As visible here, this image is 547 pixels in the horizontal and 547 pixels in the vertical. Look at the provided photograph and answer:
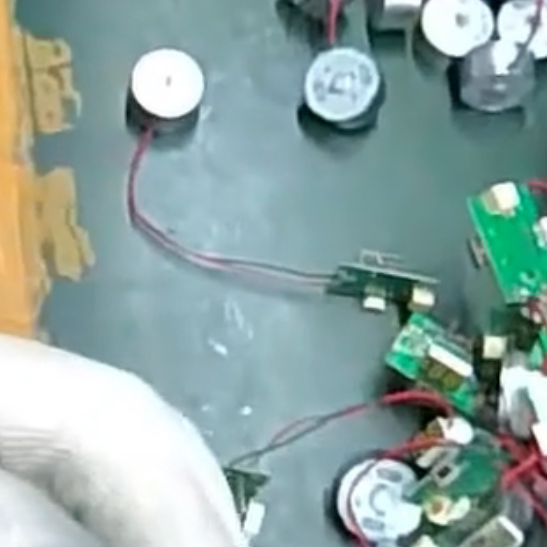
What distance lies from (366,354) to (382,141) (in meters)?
0.074

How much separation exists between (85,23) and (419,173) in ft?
0.398

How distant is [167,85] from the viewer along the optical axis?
1.230 feet

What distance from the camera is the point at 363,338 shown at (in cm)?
37.6

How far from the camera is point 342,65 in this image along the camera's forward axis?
38.2 cm

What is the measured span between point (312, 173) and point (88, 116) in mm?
76

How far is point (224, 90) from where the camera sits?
401 millimetres

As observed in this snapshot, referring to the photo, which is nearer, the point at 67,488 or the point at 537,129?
the point at 67,488

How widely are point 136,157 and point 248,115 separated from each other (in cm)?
4.2

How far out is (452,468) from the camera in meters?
0.327

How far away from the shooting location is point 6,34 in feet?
1.281

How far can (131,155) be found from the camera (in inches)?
15.28

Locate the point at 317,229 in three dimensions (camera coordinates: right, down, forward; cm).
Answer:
(1.4, -1.4, 39.2)

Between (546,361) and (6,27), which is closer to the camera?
(546,361)

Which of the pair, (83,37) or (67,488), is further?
(83,37)

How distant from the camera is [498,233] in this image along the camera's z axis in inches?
12.84

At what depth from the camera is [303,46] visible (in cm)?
41.1

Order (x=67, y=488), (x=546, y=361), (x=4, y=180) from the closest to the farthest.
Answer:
1. (x=67, y=488)
2. (x=546, y=361)
3. (x=4, y=180)

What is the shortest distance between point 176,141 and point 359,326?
0.283ft

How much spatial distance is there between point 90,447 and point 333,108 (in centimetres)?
21.5

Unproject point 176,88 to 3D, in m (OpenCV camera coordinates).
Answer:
(-0.031, -0.058, 0.376)

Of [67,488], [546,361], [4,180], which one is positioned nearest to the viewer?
[67,488]

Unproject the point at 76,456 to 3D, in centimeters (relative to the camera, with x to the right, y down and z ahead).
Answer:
(-3.2, 2.9, 18.8)
